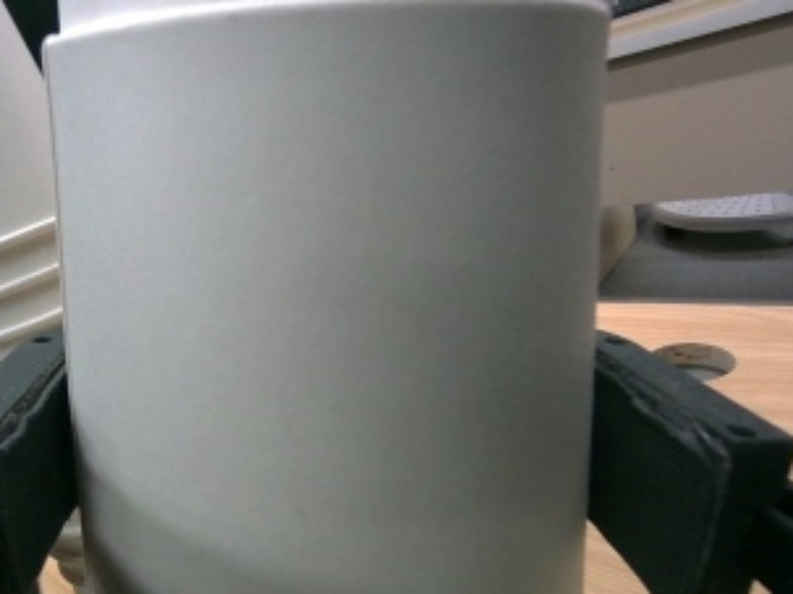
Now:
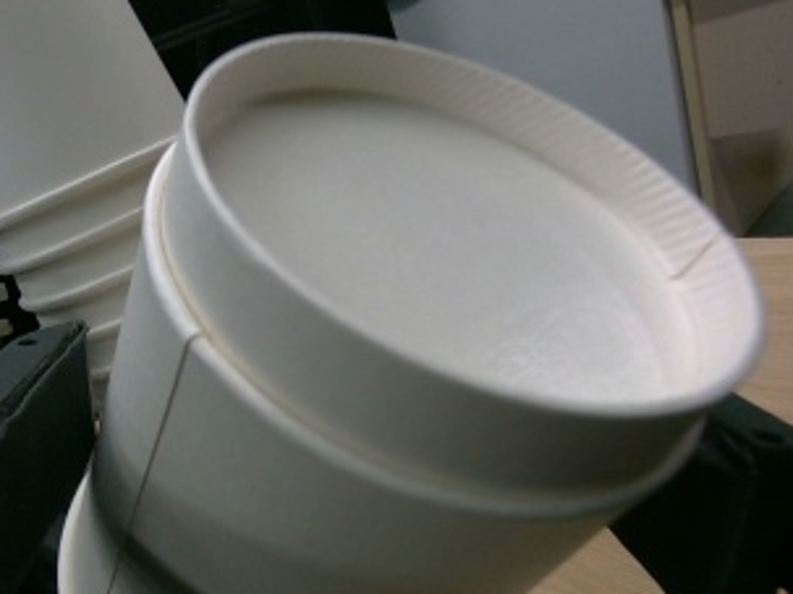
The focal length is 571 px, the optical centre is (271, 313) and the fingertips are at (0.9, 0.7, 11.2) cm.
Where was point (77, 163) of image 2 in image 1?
out of view
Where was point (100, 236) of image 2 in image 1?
[15, 290]
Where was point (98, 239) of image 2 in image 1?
[13, 292]
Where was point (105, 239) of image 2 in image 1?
[19, 292]
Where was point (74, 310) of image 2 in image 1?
out of view
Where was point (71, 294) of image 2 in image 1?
out of view
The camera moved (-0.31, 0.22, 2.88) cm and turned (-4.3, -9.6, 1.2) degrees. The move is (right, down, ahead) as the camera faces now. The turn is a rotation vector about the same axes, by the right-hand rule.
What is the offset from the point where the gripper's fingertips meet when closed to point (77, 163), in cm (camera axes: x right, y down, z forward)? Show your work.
In image 1: out of view, so can't triangulate
Estimated depth ≈ 16.6 cm
Right of the camera = (x - centre x) * depth / focal length = (77 - 271) * 16.6 / 571 = -5.6 cm
Down from the camera = (y - centre y) * depth / focal length = (163 - 313) * 16.6 / 571 = -4.4 cm
Offset = (right, down, depth) - fingertips = (-5.6, -4.4, 16.6) - (0.9, 0.7, 11.2) = (-6.5, -5.1, 5.4) cm
Between the fingers? no
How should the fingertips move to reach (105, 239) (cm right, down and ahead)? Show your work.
In image 1: (19, 292)
Lens distortion: small, but there's too little parallax to triangulate reliably
Estimated depth ≈ 17.0 cm
Right of the camera = (x - centre x) * depth / focal length = (105 - 271) * 17.0 / 571 = -4.9 cm
Down from the camera = (y - centre y) * depth / focal length = (239 - 313) * 17.0 / 571 = -2.2 cm
Offset = (right, down, depth) - fingertips = (-4.9, -2.2, 17.0) - (0.9, 0.7, 11.2) = (-5.8, -2.9, 5.8) cm
Between the fingers? no
